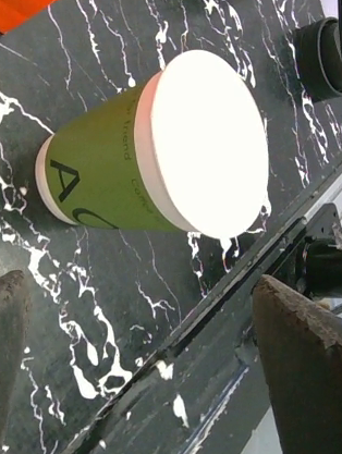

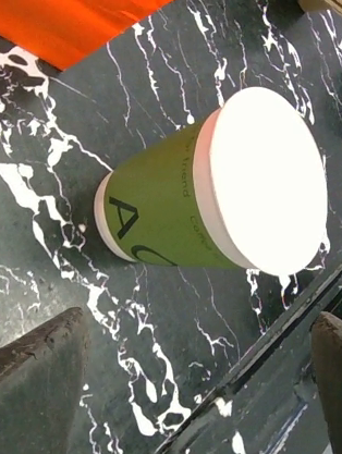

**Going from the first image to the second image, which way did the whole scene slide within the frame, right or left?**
Right.

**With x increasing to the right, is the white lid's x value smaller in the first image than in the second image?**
Yes.

